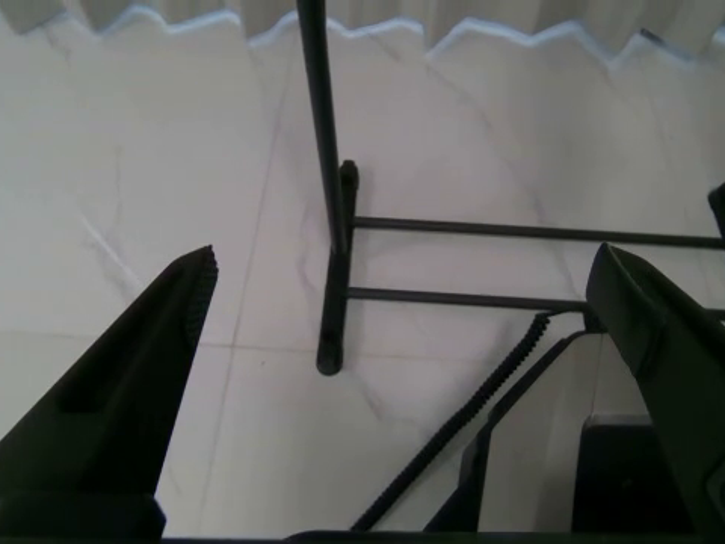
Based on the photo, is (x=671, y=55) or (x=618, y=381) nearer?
(x=618, y=381)

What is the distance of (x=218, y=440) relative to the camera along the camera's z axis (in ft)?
2.37

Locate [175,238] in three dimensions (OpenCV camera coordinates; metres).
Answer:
(-0.334, -0.061, 0.880)

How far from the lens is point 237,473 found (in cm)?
70.1

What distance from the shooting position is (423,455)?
710 mm

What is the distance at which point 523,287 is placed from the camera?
2.747 feet

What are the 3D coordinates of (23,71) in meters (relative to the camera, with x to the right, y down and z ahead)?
(-0.746, -0.441, 1.072)

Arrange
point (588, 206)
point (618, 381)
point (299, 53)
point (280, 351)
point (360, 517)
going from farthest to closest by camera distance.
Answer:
point (299, 53) > point (588, 206) > point (280, 351) > point (360, 517) > point (618, 381)

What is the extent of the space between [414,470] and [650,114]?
87.5 cm

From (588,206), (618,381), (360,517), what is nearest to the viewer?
(618,381)

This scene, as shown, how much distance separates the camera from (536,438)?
0.49m

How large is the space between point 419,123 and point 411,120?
1.7 centimetres

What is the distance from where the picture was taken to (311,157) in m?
0.96

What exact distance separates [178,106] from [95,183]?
23.6 cm

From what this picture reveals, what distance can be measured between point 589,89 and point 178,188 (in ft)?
2.89

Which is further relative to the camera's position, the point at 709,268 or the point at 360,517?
the point at 709,268

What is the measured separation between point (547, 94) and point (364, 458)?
832 mm

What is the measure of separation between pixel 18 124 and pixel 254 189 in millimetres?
530

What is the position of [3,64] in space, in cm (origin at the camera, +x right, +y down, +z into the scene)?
(-79.5, -46.1, 108.1)

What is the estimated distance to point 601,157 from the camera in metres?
0.97

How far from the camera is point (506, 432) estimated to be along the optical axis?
50.5cm

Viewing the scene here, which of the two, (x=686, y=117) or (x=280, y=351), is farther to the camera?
(x=686, y=117)

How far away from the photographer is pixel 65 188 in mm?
931
